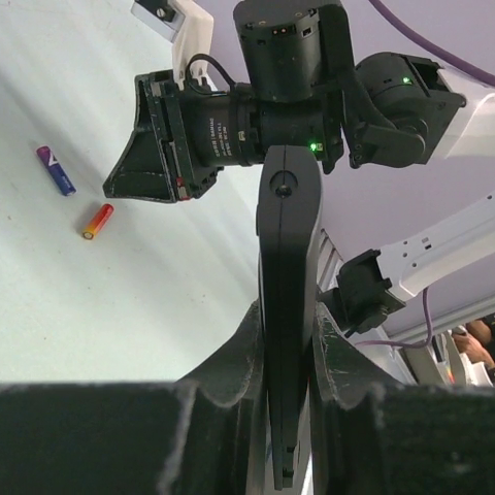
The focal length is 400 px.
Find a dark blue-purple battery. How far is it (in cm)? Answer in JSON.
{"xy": [45, 155], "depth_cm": 32.9}
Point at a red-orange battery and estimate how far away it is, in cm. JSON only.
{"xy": [100, 219], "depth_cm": 34.5}
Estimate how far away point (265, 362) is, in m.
0.10
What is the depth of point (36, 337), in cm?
26.2
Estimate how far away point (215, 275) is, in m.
0.47
